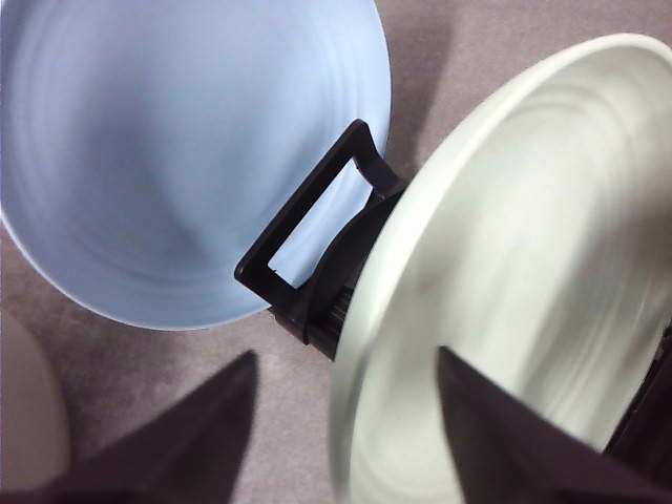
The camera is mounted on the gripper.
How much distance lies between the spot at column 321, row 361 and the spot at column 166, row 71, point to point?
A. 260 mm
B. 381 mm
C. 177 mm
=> C
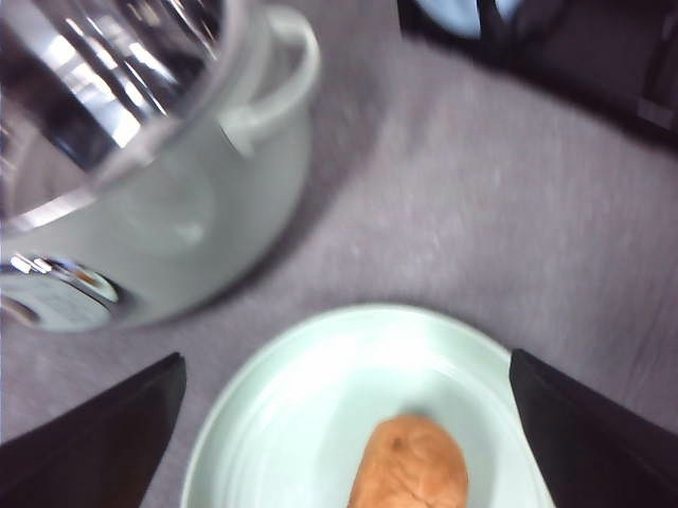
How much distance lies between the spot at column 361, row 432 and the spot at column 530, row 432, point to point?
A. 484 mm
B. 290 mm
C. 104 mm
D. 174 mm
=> D
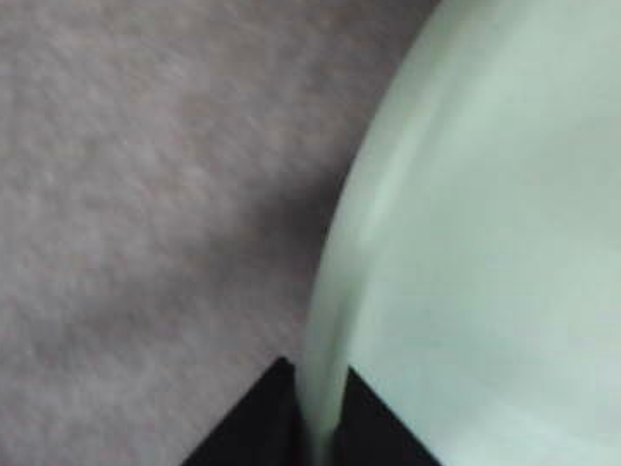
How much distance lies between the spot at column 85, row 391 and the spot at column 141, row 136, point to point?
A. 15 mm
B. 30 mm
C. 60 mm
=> C
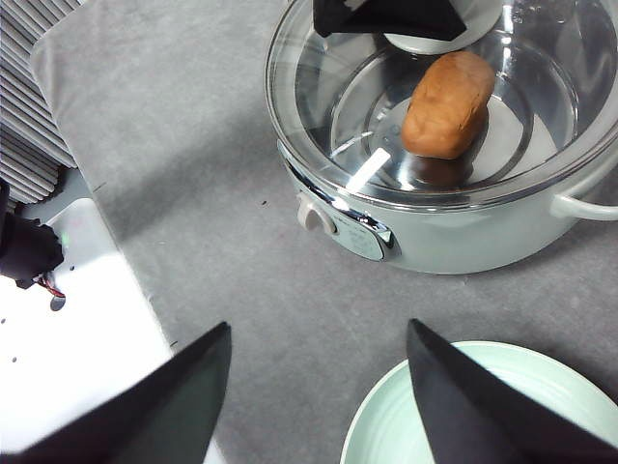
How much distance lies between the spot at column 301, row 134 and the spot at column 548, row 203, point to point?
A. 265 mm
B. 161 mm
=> B
